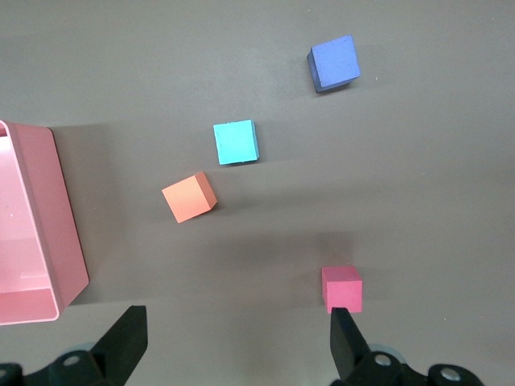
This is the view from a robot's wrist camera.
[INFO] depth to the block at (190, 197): 19.3 inches.
